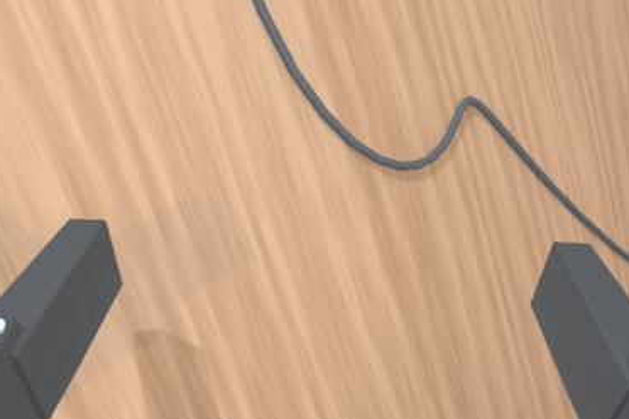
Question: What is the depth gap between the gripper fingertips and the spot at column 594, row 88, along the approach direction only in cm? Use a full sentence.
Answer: Only counting the approach direction, the spot at column 594, row 88 is forward of the fingertip plane by 17.5 centimetres.

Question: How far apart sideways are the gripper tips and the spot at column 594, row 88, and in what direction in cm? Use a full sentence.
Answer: Measured left/right from the fingertips, the spot at column 594, row 88 sits 14.2 centimetres right.

